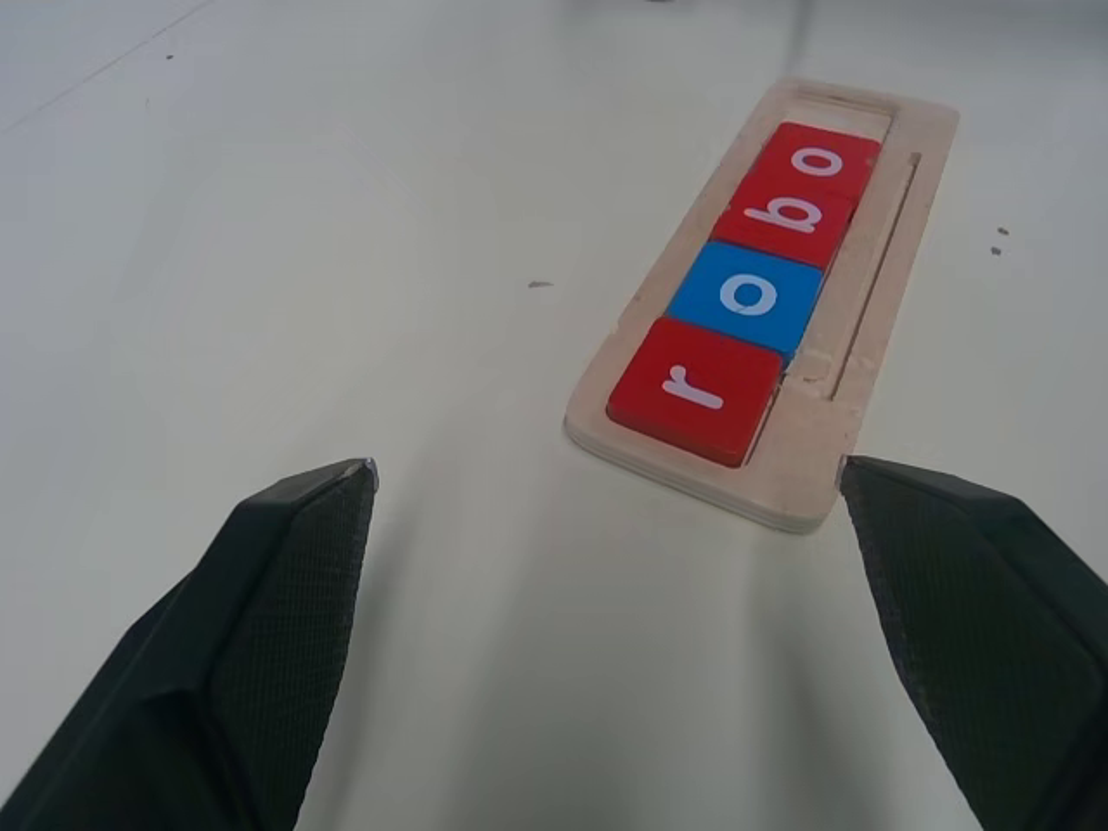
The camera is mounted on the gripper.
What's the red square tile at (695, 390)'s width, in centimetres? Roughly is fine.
3 centimetres.
